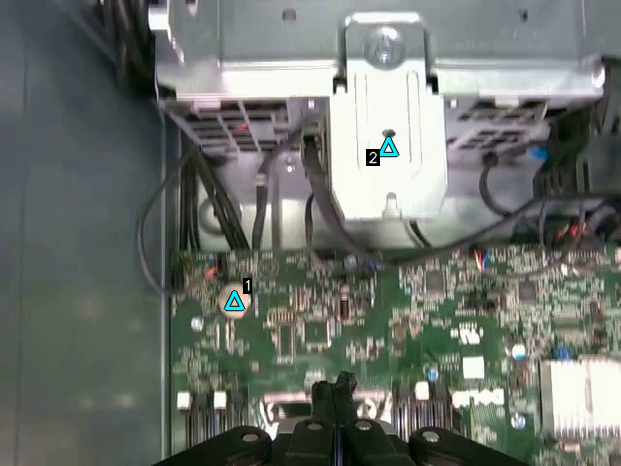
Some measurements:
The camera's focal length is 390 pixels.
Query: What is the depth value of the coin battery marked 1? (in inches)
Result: About 9 in.
